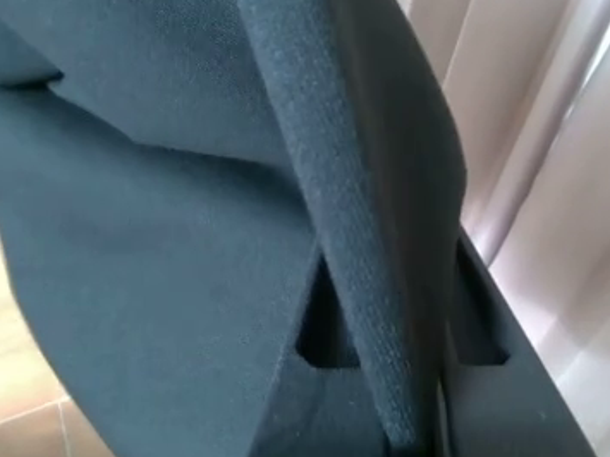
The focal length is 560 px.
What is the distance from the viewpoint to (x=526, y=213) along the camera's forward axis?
0.890m

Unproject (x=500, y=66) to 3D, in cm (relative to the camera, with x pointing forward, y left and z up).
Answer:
(87.1, -31.6, 26.2)

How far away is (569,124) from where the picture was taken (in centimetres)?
75.4

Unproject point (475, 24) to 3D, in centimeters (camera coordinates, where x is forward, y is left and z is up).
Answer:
(87.3, -27.5, 32.9)

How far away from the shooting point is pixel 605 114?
70.8 cm

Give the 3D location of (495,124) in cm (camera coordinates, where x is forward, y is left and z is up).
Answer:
(93.6, -33.0, 17.9)

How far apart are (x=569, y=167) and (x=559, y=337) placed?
29.0cm

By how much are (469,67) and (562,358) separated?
1.667ft

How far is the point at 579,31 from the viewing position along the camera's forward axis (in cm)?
70.3

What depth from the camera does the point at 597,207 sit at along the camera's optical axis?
2.572ft

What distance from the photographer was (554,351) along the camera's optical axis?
35.24 inches

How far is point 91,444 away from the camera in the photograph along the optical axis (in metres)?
1.118

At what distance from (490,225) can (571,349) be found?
242 mm

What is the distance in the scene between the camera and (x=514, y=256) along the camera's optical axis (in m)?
0.934

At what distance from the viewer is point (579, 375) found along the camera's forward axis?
88.5cm
